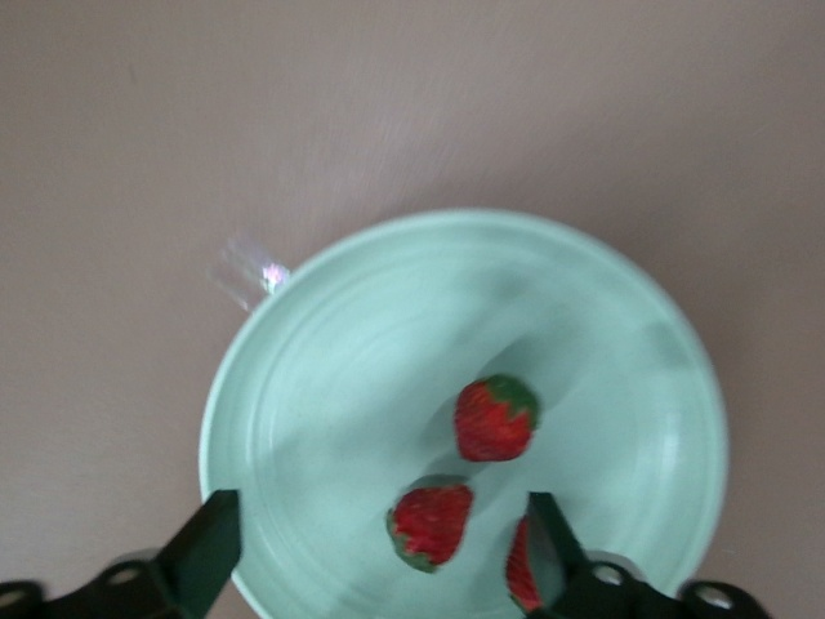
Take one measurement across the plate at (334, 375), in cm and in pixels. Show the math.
True size ≈ 19.3 cm
Edge pixels: (204, 414), (725, 414)
Apparent size = 725 − 204 = 521 px
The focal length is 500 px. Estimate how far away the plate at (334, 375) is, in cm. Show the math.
Depth = focal length × true size / apparent size = 500 × 19.3 / 521 = 18.5 cm
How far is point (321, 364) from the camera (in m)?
0.200
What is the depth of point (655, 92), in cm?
19.1
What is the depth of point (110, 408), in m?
0.213
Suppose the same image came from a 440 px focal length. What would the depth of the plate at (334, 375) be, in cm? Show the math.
Depth = focal length × true size / apparent size = 440 × 19.3 / 521 = 16.3 cm
